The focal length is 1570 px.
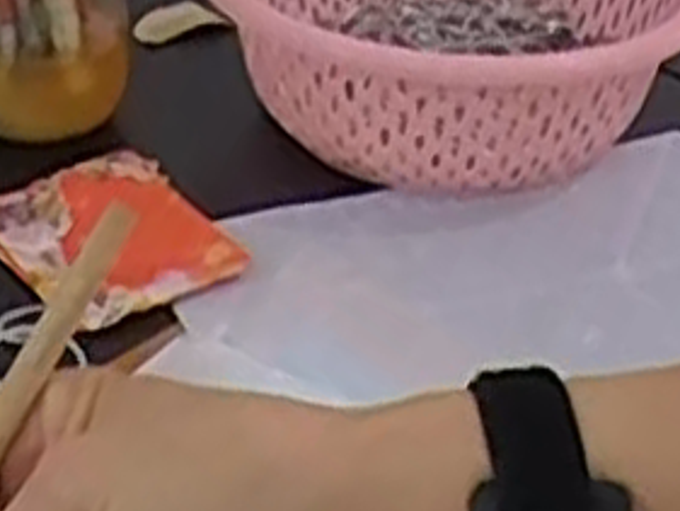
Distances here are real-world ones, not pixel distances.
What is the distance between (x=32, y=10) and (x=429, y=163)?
0.613 ft

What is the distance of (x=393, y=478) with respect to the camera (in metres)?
0.346

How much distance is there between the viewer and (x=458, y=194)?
2.235 ft

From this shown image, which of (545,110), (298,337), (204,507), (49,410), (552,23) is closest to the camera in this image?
(204,507)

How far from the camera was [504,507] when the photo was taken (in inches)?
13.55

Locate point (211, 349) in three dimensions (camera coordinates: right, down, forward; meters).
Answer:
(-0.047, 0.035, 0.584)

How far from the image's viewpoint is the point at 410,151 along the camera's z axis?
2.198 ft

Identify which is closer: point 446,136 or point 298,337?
point 298,337

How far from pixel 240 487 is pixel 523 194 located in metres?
0.359

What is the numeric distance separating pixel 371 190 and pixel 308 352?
13.5cm

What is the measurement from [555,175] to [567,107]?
34 millimetres

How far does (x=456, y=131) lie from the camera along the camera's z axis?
0.659m

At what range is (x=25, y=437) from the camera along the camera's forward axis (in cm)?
37.9

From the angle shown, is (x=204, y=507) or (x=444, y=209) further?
(x=444, y=209)

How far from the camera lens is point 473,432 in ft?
1.157

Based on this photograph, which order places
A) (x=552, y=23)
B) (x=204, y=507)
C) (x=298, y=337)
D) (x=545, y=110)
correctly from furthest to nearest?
(x=552, y=23)
(x=545, y=110)
(x=298, y=337)
(x=204, y=507)

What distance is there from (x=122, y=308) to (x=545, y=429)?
0.926 feet

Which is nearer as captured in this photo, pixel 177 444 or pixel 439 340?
pixel 177 444

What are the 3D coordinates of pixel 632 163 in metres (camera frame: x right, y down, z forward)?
(0.132, -0.042, 0.702)

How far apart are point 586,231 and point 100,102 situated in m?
0.228

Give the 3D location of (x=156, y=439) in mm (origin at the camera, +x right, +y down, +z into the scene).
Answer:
(-40, 40, 343)

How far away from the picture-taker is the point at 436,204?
68.0cm

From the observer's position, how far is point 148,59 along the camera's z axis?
75.9 cm
